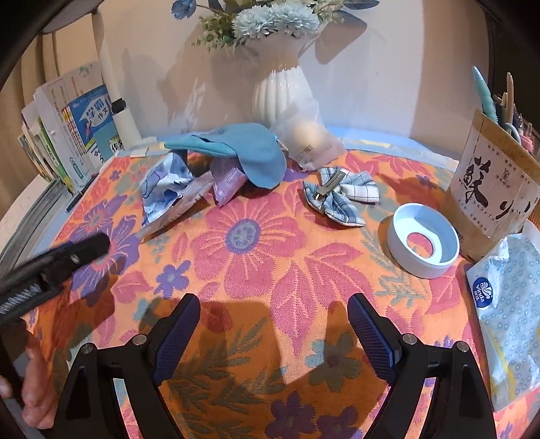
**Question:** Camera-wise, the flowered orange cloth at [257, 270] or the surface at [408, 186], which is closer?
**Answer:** flowered orange cloth at [257, 270]

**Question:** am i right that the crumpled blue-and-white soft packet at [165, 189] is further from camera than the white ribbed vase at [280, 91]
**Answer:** no

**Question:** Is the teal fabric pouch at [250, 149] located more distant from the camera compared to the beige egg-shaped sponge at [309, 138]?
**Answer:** no

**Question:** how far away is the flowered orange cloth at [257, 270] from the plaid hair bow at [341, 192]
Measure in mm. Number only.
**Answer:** 108

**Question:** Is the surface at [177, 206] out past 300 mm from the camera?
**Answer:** no

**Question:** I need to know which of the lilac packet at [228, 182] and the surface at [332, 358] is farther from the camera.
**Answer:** lilac packet at [228, 182]

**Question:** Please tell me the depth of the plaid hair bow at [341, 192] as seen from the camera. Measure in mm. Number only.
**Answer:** 188

